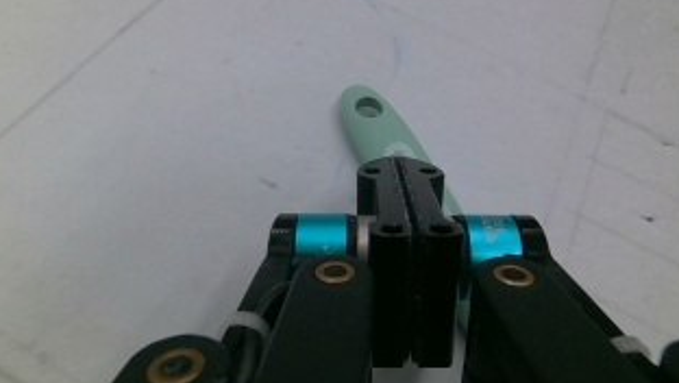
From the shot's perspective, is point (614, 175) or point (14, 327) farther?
point (614, 175)

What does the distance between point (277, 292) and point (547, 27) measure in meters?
0.14

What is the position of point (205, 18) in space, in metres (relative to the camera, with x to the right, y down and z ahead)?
(-0.039, -0.051, 0.138)

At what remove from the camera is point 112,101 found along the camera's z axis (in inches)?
4.76

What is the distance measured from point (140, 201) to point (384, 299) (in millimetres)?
64

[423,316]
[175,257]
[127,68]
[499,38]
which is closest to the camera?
[423,316]

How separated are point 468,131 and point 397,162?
4.3 centimetres

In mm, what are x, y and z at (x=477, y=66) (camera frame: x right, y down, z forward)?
(42, -38, 142)

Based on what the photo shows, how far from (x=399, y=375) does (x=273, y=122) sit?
0.07 meters

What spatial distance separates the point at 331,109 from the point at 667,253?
3.71 inches

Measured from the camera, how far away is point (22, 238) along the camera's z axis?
0.10 meters

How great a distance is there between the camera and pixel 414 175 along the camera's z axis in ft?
0.29

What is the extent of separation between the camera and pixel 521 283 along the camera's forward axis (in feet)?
0.21

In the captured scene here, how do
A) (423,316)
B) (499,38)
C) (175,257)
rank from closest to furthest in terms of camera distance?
1. (423,316)
2. (175,257)
3. (499,38)

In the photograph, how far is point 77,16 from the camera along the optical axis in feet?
0.44

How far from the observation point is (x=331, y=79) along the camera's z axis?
133 mm

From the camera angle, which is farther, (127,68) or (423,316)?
(127,68)

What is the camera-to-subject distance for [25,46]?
0.413 feet

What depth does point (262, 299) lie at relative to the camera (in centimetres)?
6.8

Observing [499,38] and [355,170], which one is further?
[499,38]

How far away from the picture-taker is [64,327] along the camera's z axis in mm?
95

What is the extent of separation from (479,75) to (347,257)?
9.3 centimetres

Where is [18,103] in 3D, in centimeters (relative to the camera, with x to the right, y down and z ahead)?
(-7.9, -2.2, 11.8)
